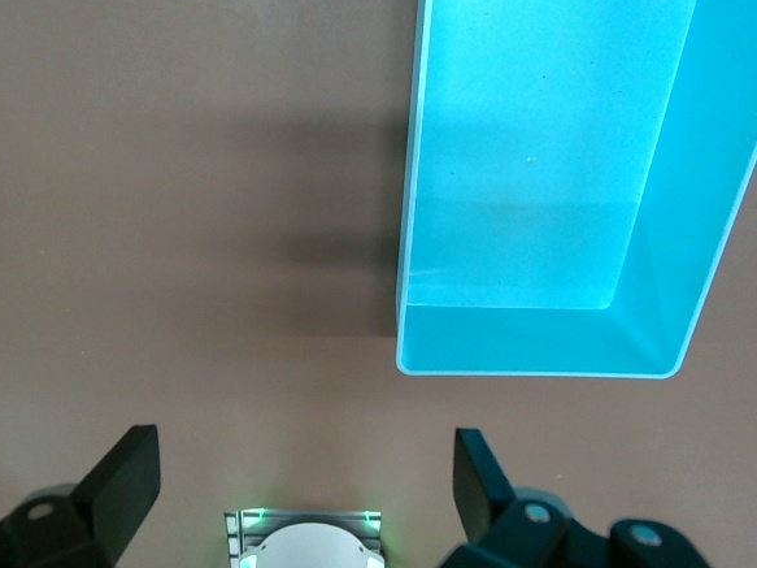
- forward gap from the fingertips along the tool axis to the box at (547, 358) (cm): 26.5
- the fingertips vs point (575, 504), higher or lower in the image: higher
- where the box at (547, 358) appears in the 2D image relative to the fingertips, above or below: above
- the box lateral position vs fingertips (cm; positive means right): 19.0
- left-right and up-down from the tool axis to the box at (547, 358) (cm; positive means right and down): 19.0, 5.8
